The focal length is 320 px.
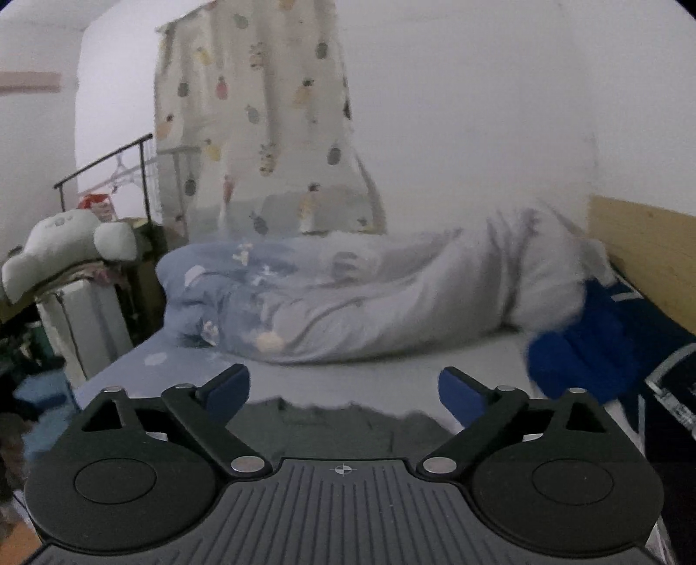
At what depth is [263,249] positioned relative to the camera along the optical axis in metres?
1.145

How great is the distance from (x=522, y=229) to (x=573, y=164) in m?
0.678

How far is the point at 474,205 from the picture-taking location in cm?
125.5

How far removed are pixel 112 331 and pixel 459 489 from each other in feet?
5.513

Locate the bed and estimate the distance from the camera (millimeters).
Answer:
(391, 373), 821 millimeters

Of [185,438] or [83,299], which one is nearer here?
[185,438]

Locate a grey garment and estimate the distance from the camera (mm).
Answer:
(335, 424), 653 mm

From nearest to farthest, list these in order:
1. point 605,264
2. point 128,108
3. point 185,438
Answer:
point 185,438 → point 605,264 → point 128,108

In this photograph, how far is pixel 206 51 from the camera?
49.10 inches

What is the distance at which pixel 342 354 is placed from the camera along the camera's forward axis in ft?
2.852

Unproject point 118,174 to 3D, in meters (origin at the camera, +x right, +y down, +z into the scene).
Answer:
(-1.369, -0.706, 1.539)

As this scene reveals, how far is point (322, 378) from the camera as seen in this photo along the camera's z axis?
834mm

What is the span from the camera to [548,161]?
1.116 meters

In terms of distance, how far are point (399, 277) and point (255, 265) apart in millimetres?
497

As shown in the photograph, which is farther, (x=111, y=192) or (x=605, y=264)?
(x=111, y=192)

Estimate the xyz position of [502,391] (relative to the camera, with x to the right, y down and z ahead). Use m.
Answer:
(0.048, 0.031, 0.087)

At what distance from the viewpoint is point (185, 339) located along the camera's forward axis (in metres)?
1.023

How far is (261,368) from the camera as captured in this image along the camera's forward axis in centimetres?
89.7

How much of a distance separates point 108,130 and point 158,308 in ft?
4.104
